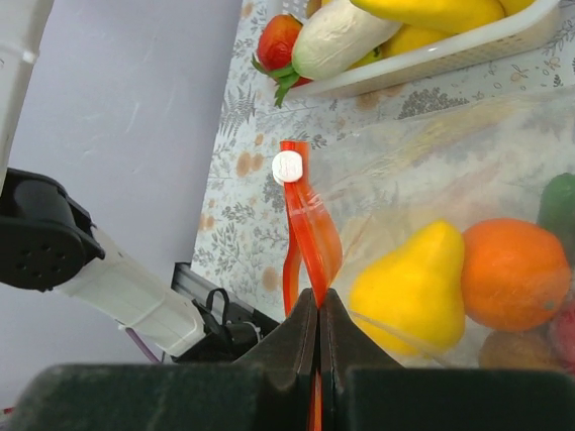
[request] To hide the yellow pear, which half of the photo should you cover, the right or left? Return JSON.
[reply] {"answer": "right"}
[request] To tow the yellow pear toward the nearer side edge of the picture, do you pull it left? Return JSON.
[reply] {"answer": "no"}
